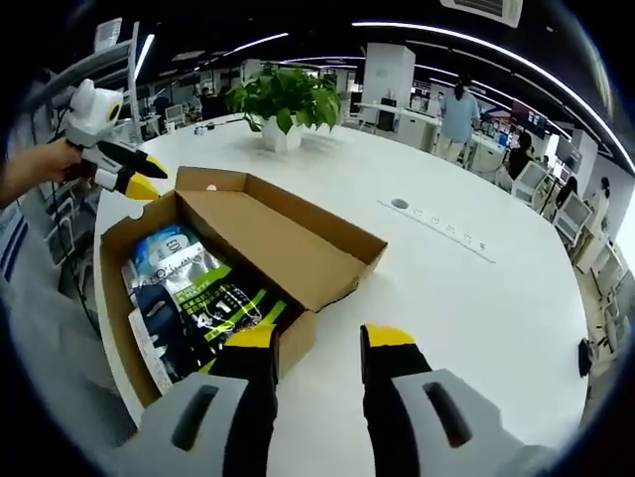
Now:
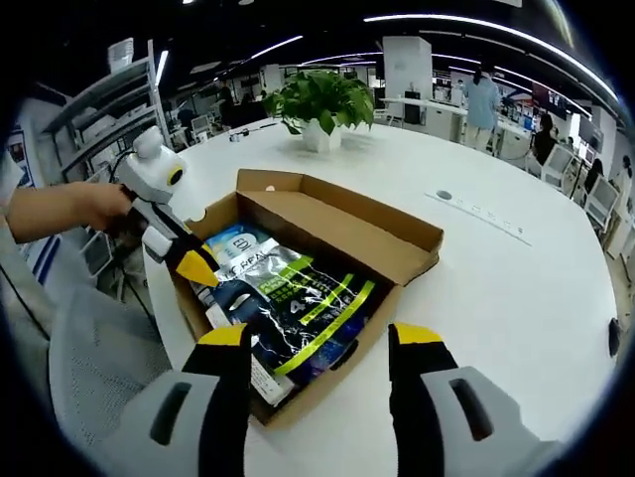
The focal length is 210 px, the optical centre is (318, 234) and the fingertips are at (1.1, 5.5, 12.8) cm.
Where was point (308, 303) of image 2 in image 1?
[216, 318]
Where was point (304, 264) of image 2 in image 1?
[221, 274]
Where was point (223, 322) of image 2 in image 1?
[142, 328]
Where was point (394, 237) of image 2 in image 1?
[333, 247]
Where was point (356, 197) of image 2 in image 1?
[299, 202]
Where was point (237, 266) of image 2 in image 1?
[162, 270]
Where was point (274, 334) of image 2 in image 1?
[179, 347]
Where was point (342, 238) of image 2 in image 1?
[266, 248]
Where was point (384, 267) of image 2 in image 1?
[300, 286]
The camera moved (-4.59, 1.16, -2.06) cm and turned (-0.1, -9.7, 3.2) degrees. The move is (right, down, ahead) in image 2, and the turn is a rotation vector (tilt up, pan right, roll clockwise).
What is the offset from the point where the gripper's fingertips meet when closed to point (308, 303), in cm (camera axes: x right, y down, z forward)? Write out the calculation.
In image 1: (216, 318)
Lens distortion: too large to triangulate
Depth ≈ 18.3 cm
Right of the camera ≈ -0.9 cm
Down from the camera ≈ 6.3 cm
From the fingertips = (right, down, depth) - fingertips = (-0.9, 6.3, 18.3) - (1.1, 5.5, 12.8) = (-2.0, 0.8, 5.5) cm
If I closed now, would that point be between the fingertips? no
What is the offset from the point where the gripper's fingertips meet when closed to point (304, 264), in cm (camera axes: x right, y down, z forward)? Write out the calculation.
In image 1: (221, 274)
Lens distortion: too large to triangulate
Depth ≈ 22.8 cm
Right of the camera = (x - centre x) · depth / focal length = (304 - 318) · 22.8 / 210 = -1.5 cm
Down from the camera = (y - centre y) · depth / focal length = (264 - 234) · 22.8 / 210 = 3.3 cm
From the fingertips = (right, down, depth) - fingertips = (-1.5, 3.3, 22.8) - (1.1, 5.5, 12.8) = (-2.6, -2.2, 10.0) cm
If I closed now, would that point be between the fingertips? no
